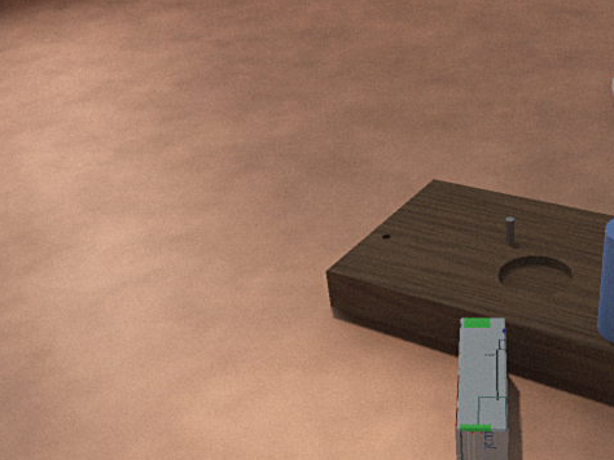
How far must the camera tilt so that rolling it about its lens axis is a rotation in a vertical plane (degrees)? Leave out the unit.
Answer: 29
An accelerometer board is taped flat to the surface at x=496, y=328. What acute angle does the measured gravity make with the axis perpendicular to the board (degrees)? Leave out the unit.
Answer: 1
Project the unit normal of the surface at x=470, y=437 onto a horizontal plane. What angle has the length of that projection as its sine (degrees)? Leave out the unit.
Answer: 89
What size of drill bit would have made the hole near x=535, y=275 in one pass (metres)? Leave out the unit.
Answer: 0.04
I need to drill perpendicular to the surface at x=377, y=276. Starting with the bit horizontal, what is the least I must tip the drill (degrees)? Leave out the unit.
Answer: 89
